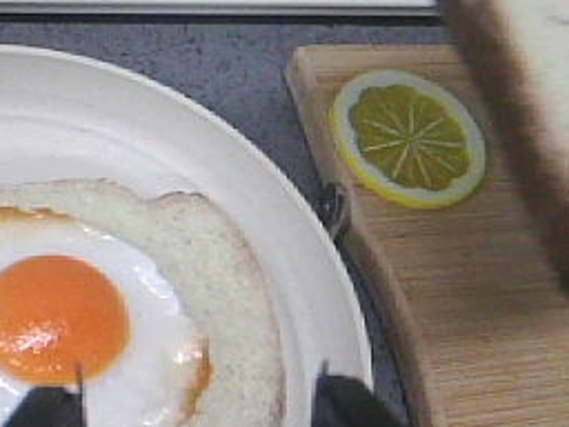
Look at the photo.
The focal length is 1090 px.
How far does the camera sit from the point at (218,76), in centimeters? roughly 40.4cm
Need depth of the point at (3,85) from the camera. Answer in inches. roughly 13.6in
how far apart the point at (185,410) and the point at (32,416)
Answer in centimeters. roughly 20.4cm
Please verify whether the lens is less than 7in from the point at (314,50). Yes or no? no
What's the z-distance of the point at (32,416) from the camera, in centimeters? roughly 10.2cm
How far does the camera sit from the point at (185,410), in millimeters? roughly 302mm
